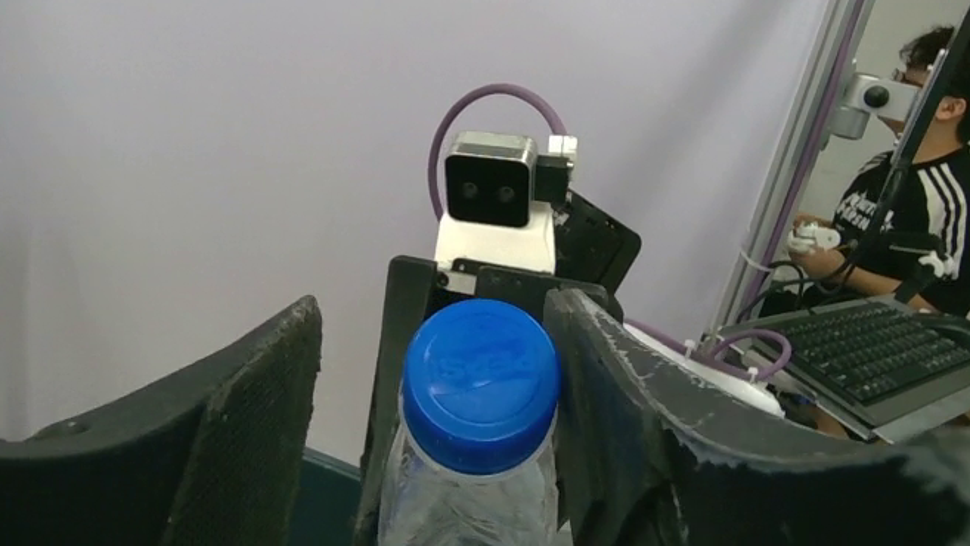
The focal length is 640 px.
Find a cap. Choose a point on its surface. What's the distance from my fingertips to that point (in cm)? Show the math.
Where the fingertips would meet: at (443, 300), depth ~ 14.8 cm
Cap: at (482, 357), depth ~ 12.0 cm
Forward = object depth - fingertip depth = 12.0 - 14.8 = -2.8 cm
Right of the fingertips ~ 0.9 cm
Down from the fingertips ~ 0.6 cm
Distance = sqrt(forward**2 + right**2 + down**2) = sqrt((-2.8)**2 + 0.9**2 + 0.6**2) = 3.0 cm
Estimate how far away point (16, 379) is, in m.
0.79
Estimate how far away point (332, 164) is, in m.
0.70
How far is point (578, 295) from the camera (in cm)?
13.5
